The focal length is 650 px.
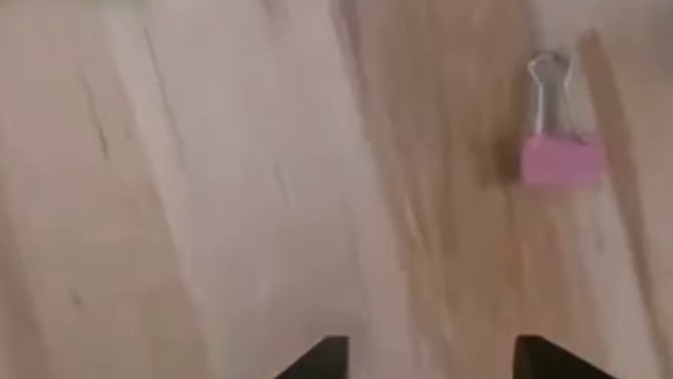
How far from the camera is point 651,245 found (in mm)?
124

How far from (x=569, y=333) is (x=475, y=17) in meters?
0.065

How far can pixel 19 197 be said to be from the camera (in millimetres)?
139

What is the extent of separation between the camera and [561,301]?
0.414ft

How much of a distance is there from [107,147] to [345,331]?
6.1 centimetres

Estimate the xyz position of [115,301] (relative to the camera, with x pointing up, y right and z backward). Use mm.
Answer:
(-24, -46, -137)

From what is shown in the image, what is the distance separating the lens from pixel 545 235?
0.414 ft

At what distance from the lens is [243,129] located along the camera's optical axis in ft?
0.436

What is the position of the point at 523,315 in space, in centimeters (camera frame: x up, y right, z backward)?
(-2.5, 3.8, -12.7)

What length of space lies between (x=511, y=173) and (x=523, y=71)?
2.0 centimetres

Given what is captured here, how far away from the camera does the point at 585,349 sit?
12.6cm

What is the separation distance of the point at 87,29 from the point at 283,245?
0.191 feet

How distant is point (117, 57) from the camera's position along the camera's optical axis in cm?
13.6

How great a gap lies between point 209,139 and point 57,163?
3.2 cm

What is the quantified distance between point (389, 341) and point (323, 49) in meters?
0.060

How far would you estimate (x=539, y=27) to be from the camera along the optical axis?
0.126 meters

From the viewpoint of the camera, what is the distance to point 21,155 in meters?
0.139

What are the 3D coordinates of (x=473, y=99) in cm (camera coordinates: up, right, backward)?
(1.7, 2.7, -12.8)
